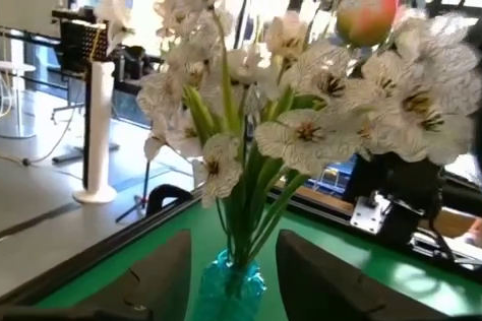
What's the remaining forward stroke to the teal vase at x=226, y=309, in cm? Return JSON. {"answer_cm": 12.1}
